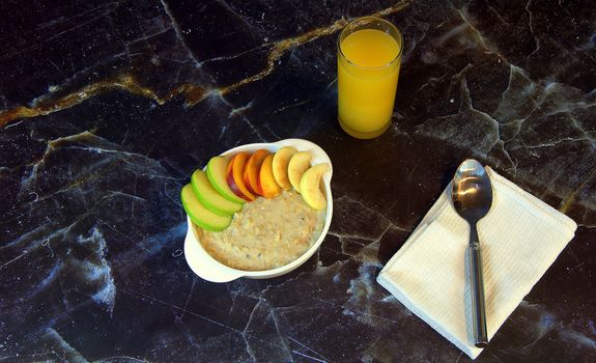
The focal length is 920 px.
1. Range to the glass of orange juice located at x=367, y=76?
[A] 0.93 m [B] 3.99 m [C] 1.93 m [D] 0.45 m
[A] 0.93 m
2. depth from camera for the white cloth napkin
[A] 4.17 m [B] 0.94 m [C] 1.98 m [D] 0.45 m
[B] 0.94 m
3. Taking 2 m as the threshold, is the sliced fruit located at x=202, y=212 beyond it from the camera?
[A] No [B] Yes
[A] No
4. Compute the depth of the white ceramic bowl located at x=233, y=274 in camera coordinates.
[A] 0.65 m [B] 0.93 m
[B] 0.93 m
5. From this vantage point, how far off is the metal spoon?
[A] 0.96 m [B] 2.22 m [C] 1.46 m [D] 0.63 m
[A] 0.96 m
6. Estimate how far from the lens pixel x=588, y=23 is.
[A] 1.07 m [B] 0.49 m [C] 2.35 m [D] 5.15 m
[A] 1.07 m
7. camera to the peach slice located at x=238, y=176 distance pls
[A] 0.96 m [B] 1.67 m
[A] 0.96 m
